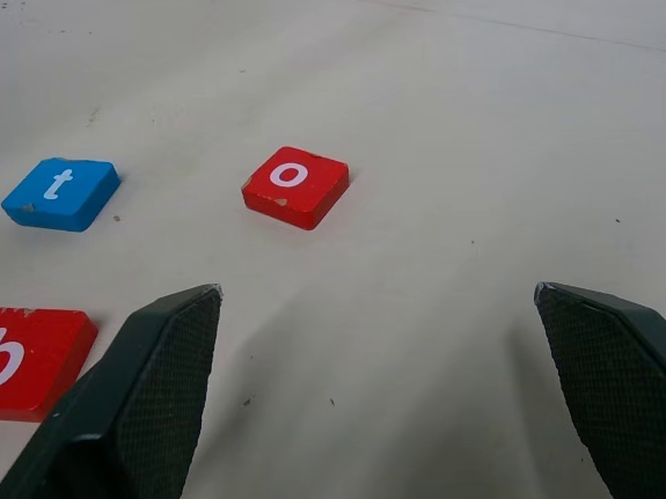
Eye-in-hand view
If you scatter-plot the objects' pixel coordinates on matplotlib's default y-up axes without inverting them, which of the blue block @ <64, 193> or the red block @ <28, 353> is plotted higher?
Answer: the red block
Does dragging the red block @ <28, 353> rightward take it away from the middle of the image?
Answer: no
